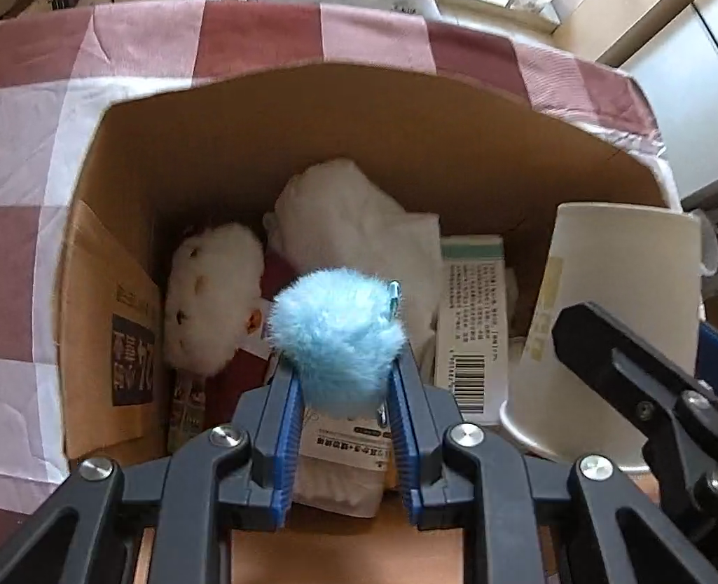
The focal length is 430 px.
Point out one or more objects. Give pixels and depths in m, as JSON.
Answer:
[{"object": "open cardboard box", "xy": [218, 139], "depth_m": 0.139}, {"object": "blue pompom", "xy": [335, 349], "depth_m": 0.112}]

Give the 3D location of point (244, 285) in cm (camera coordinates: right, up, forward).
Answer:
(-4.8, 0.2, 17.5)

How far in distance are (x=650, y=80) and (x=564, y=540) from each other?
152.9 centimetres

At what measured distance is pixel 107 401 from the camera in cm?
11.5

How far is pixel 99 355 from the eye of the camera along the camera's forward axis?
0.361ft

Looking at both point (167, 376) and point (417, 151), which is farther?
point (167, 376)

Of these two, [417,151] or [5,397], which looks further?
[5,397]

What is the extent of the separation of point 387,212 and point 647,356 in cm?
11.4

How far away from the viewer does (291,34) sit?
0.305 m

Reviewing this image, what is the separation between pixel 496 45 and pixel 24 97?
0.432 metres

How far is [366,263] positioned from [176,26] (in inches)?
10.81

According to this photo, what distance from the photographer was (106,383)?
0.115 metres

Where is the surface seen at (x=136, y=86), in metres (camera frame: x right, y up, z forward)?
(-0.165, 0.148, 0.262)

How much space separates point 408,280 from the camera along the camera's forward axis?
0.176m

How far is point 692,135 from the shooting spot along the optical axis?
0.967 meters

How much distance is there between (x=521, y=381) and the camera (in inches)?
5.95

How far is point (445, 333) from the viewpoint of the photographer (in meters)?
0.179

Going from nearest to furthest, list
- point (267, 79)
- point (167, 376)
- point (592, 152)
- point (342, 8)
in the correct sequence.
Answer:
point (267, 79) < point (592, 152) < point (167, 376) < point (342, 8)
